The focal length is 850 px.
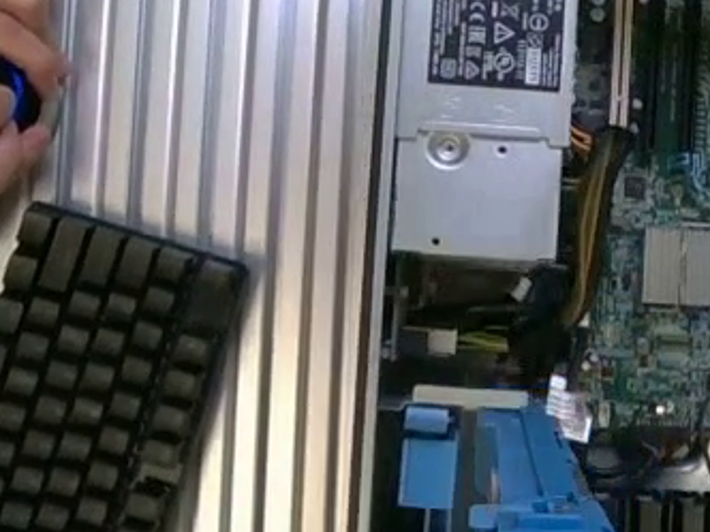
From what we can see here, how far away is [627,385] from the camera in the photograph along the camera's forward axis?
17.63 inches

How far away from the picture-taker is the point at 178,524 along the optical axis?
0.489m

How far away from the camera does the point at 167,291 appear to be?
46.3cm

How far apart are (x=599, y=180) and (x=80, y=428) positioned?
30.0cm

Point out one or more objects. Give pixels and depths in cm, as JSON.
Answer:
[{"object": "black keyboard", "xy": [37, 481], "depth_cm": 47.0}]

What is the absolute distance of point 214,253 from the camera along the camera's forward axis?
0.498 metres

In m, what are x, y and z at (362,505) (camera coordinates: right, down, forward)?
(0.003, 0.088, 0.311)

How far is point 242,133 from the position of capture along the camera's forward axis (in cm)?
49.9

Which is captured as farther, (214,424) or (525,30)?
(214,424)

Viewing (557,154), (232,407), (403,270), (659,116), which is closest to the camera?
(557,154)

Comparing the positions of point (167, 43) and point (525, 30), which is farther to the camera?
point (167, 43)

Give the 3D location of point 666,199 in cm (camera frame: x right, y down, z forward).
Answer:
(17.3, -3.7, 45.0)

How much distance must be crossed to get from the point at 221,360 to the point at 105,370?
0.196ft

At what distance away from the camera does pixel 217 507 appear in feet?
1.612

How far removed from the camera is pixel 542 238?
314mm

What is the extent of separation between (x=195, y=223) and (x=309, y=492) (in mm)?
167

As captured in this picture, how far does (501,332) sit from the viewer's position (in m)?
0.392

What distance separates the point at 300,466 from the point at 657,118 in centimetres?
28.2
